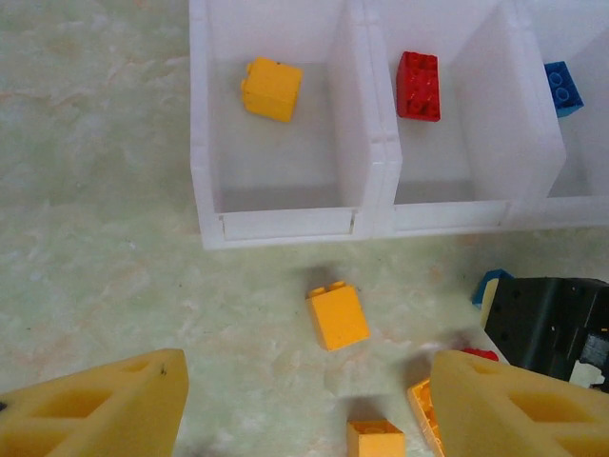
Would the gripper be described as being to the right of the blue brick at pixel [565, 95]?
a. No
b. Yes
a.
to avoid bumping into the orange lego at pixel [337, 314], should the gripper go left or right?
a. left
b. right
a.
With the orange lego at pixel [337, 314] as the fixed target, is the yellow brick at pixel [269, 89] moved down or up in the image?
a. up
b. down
b.
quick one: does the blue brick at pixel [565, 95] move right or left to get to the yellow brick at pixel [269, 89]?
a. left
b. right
a.
